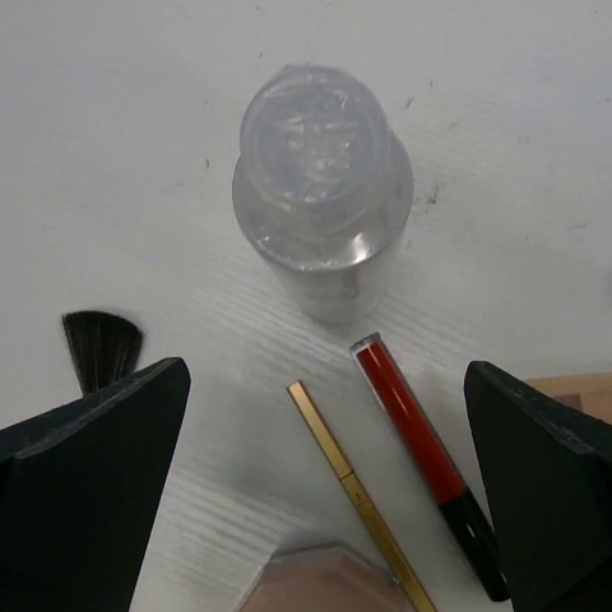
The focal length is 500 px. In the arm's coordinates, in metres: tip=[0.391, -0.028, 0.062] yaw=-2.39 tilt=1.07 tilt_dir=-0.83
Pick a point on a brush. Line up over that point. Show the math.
Brush: pixel (103, 341)
Going straight down, the gripper lands at: (328, 380)
Error right in the image ≈ -0.086 m
Error up in the image ≈ 0.013 m
Image right, in the arm's axes = (cos(yaw), sin(yaw)) = (cos(-2.39), sin(-2.39)) = (-0.731, -0.683)
Image up, in the arm's axes = (-sin(yaw), cos(yaw)) = (0.683, -0.731)
Move = error right × image right + error up × image up = -0.086 × (-0.731, -0.683) + 0.013 × (0.683, -0.731) = (0.072, 0.049) m
New position = tip + move = (0.391, -0.028) + (0.072, 0.049) = (0.463, 0.021) m
Distance to move = √(0.072² + 0.049²) = 0.087 m
Lined up to begin with (within 0.02 m)? 0.087 ≥ 0.02, so no
